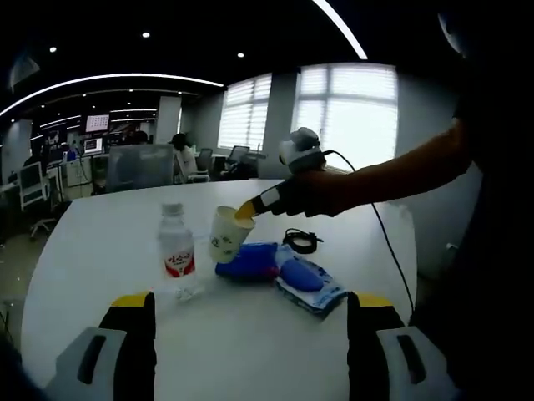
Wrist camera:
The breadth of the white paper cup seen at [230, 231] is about 53 mm.
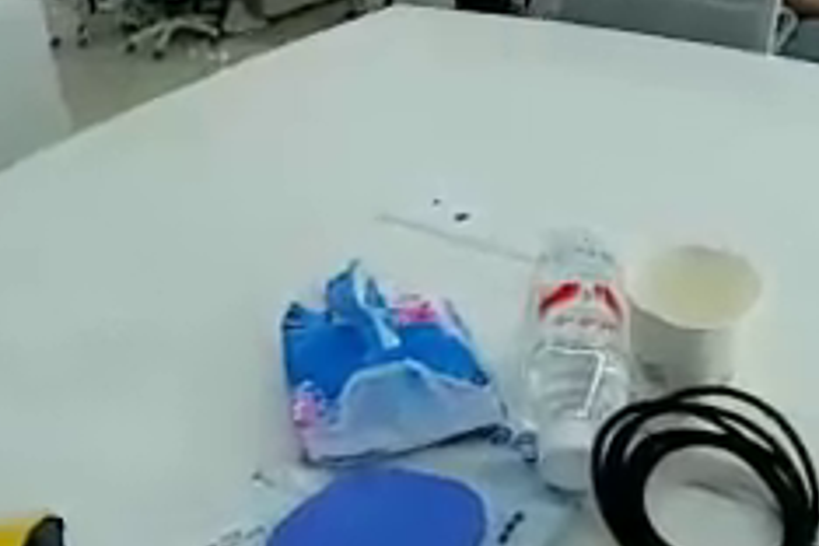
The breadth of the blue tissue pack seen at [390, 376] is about 100 mm.
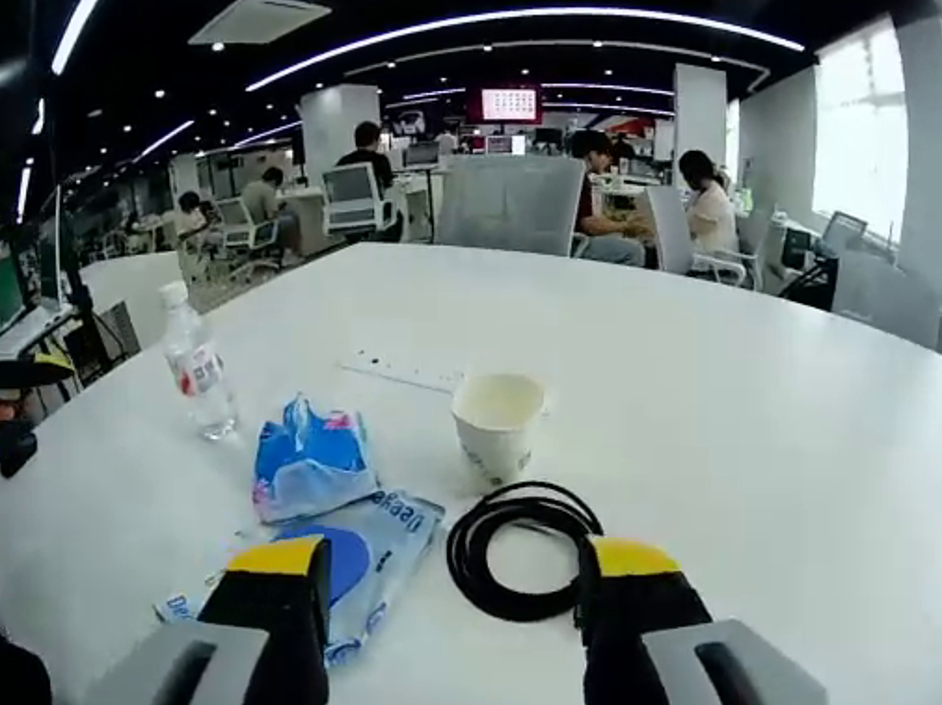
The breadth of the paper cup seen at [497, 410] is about 58 mm.
